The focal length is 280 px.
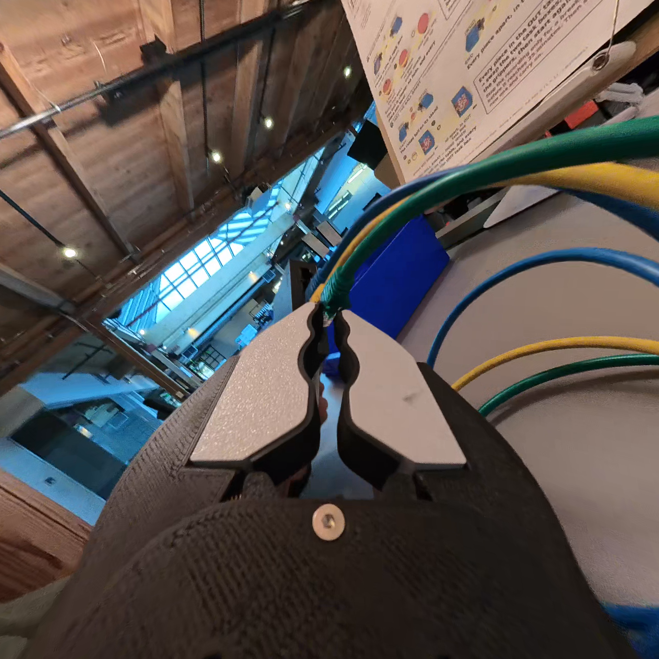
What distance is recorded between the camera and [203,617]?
0.131 ft

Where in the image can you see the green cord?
[499, 167]

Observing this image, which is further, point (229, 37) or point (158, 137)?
point (158, 137)

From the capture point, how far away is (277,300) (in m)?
0.230

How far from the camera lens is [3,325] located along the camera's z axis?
3.738 metres

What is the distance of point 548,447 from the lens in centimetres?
15.0

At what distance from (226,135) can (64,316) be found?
379.6cm

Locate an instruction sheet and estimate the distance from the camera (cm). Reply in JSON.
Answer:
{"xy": [463, 71], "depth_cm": 34.1}

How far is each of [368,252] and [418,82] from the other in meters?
0.444

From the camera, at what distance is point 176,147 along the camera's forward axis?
12.001 feet

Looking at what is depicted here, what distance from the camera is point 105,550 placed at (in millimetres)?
49

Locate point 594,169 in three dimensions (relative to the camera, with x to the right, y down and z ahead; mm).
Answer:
(61, -36, 63)

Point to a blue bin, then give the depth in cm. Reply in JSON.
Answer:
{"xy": [392, 285], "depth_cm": 41.9}

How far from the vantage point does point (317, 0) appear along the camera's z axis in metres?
3.266

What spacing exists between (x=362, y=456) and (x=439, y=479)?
0.019 meters

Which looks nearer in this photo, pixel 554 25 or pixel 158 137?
pixel 554 25

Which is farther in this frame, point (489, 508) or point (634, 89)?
point (634, 89)

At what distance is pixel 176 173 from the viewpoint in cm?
421.7

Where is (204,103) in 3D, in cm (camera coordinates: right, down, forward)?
(-167.5, -303.5, 371.3)

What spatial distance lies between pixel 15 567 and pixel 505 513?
90.9cm
